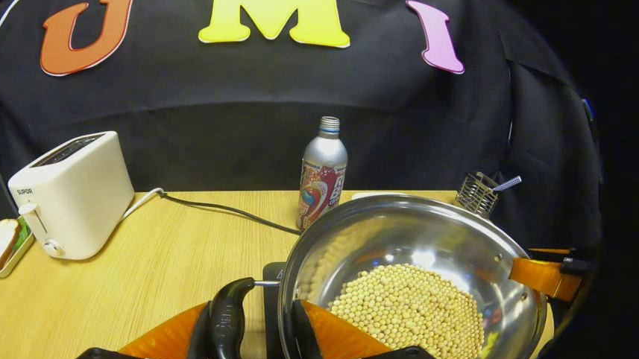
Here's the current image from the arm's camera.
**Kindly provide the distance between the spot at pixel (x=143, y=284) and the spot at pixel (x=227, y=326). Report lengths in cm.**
19.6 centimetres

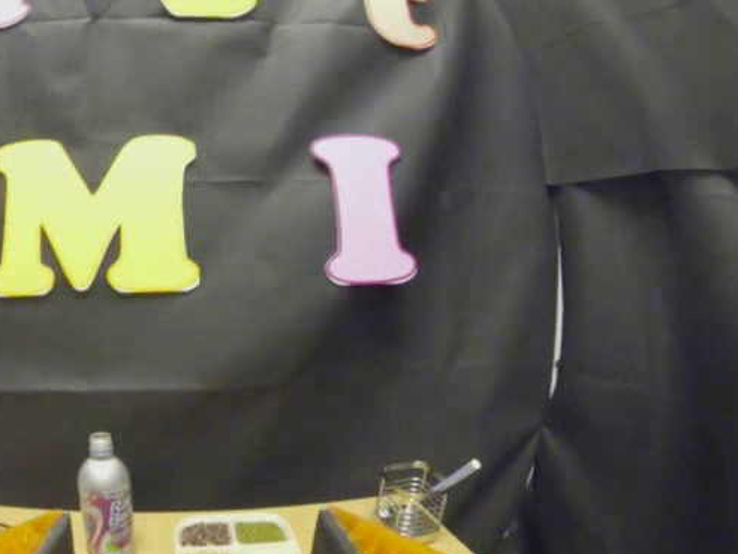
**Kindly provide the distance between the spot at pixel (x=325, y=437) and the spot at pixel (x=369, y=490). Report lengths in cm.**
16.2 centimetres

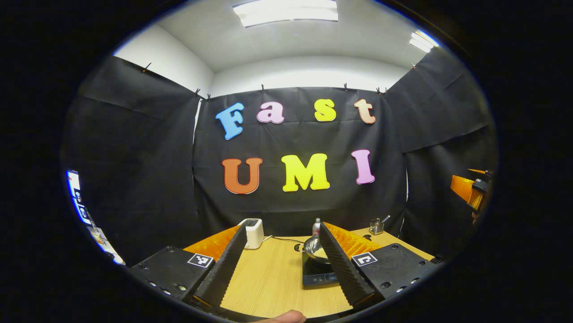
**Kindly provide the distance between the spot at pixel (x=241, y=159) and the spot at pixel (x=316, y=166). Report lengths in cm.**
56.6 centimetres

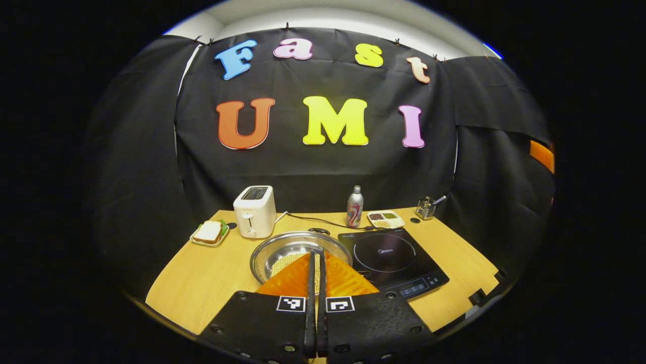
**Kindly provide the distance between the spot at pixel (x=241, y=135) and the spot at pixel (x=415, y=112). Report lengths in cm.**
98.5 centimetres

